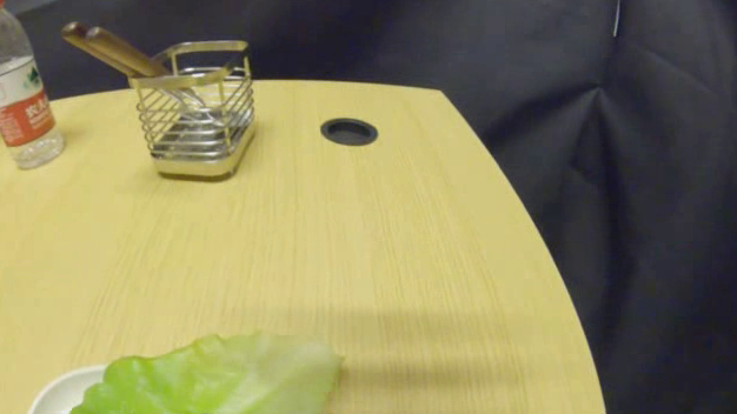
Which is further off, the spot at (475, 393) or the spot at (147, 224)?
Farther: the spot at (147, 224)
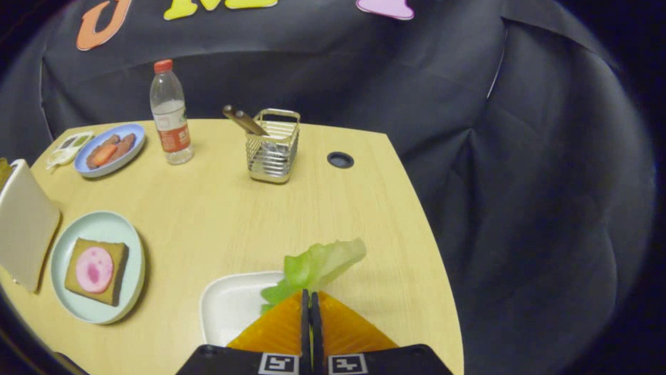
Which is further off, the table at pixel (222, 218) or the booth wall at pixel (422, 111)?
Farther: the booth wall
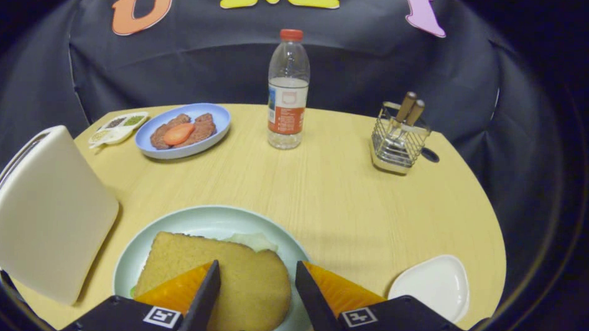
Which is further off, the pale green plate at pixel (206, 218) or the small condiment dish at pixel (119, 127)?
Farther: the small condiment dish
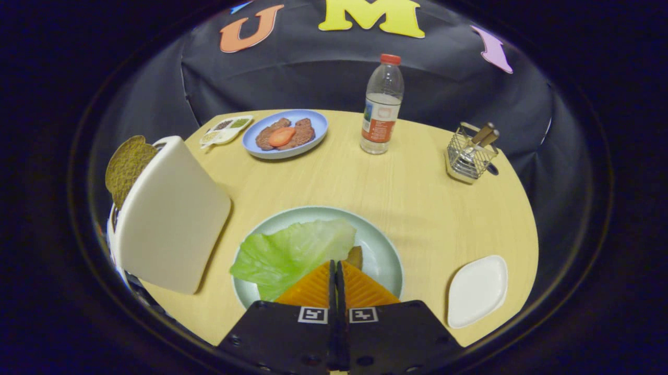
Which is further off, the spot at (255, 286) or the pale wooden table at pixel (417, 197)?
Farther: the pale wooden table at pixel (417, 197)
